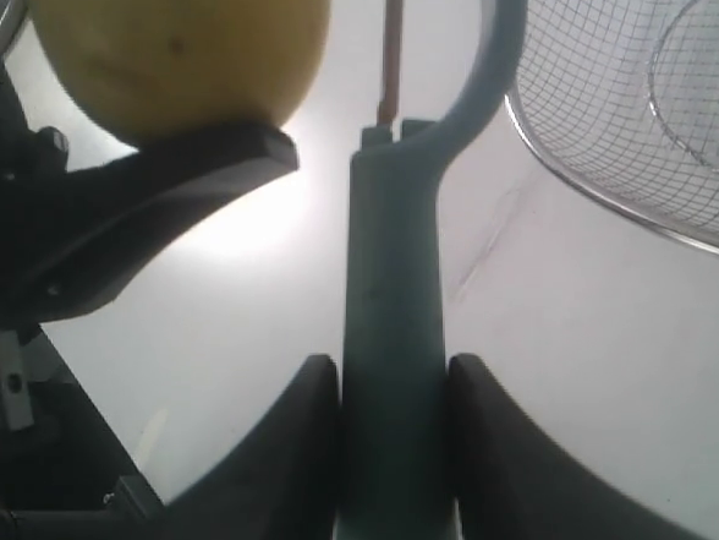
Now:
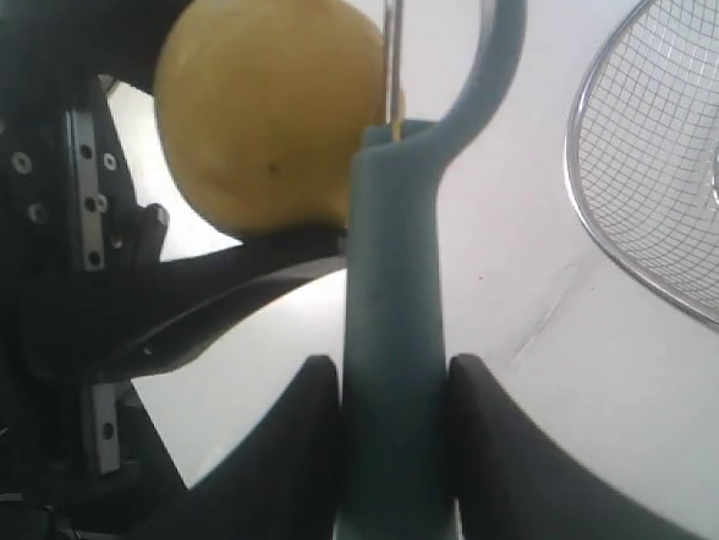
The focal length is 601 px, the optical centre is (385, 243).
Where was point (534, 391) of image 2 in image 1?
[483, 318]
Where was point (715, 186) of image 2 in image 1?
[651, 97]
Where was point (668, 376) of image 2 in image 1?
[612, 290]
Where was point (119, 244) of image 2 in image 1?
[11, 176]
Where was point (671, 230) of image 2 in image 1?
[610, 144]
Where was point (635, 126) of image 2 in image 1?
[570, 40]
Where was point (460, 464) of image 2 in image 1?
on the gripper
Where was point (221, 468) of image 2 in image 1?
on the gripper
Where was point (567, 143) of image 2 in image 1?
hidden
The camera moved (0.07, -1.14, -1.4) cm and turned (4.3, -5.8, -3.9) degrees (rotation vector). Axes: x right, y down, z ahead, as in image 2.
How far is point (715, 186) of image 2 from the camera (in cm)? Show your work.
Same point in image 1: (651, 97)
Lens distortion: small
Corrected for the turn = (651, 97) rotated by (-4.3, 5.8, 3.9) degrees = (731, 159)
Disparity in y = 159 − 186 = -27 px
Pixels from centre = 159 − 243 = -84 px
Depth = (focal length × move down − pixels from centre × move ahead) ÷ disparity = (601 × (-1.14) − (-84) × (-1.4)) ÷ (-27) = (-685.14 − 117.6) ÷ (-27) = -802.74 ÷ (-27) = 29.7 cm
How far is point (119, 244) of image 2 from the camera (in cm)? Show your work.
Same point in image 1: (11, 176)
Lens distortion: small
Corrected for the turn = (11, 176) rotated by (-4.3, 5.8, 3.9) degrees = (96, 202)
Disparity in y = 202 − 244 = -42 px
Pixels from centre = 202 − 243 = -41 px
Depth = (focal length × move down − pixels from centre × move ahead) ÷ disparity = (601 × (-1.14) − (-41) × (-1.4)) ÷ (-42) = (-685.14 − 57.4) ÷ (-42) = -742.54 ÷ (-42) = 17.7 cm
